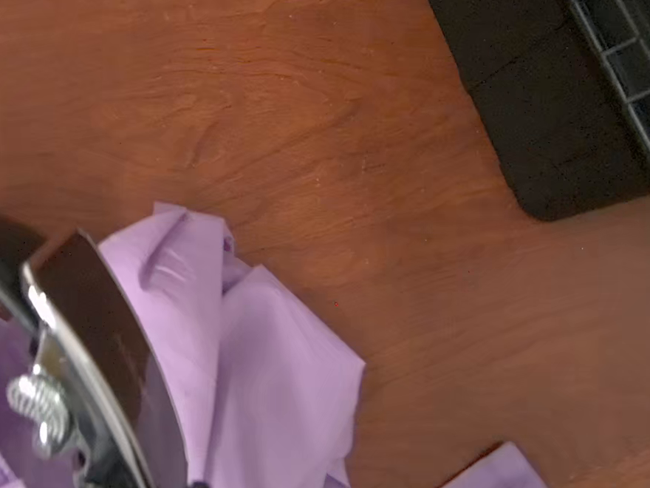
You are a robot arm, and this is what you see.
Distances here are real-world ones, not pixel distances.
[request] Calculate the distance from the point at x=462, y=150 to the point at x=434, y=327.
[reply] ~0.122 m.
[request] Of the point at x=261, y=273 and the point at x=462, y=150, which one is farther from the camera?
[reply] The point at x=462, y=150.
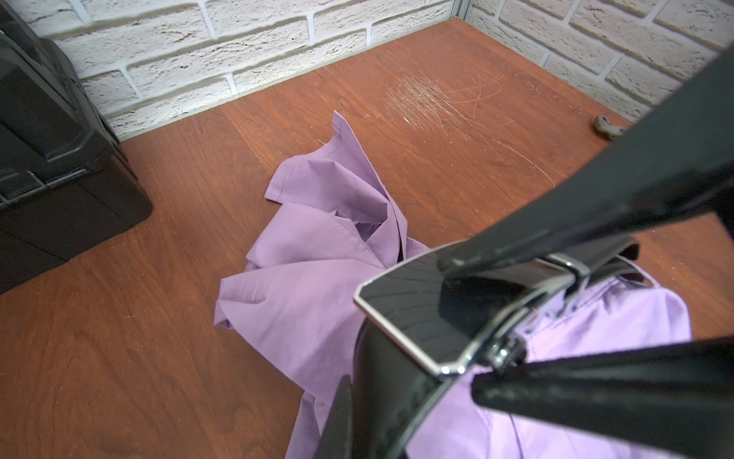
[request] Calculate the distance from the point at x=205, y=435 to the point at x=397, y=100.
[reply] ~0.507 m.
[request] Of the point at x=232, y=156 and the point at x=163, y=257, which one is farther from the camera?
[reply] The point at x=232, y=156.
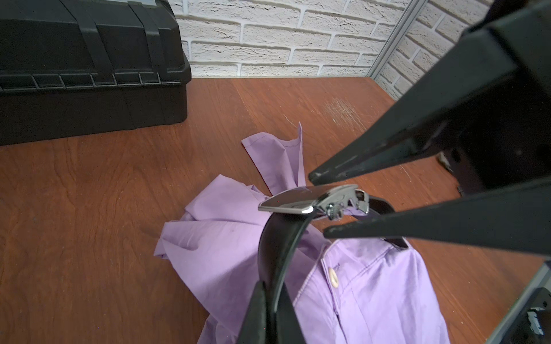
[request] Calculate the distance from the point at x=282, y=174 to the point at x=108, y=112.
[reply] ~0.320 m.
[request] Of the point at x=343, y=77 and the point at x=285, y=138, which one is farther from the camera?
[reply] The point at x=343, y=77.
